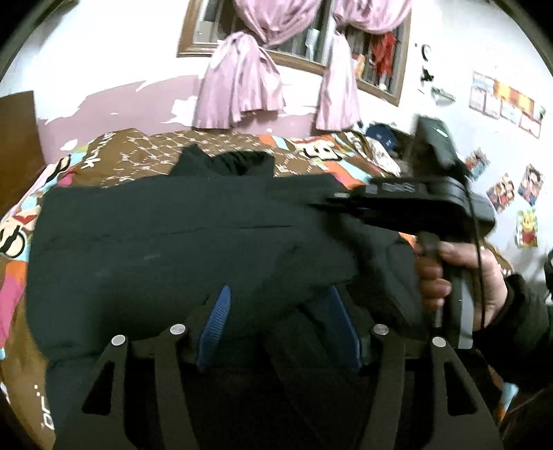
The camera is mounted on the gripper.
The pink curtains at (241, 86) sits 84.8 centimeters from the camera.
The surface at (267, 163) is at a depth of 41.1 centimeters.
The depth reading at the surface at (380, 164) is 113.4 centimeters.
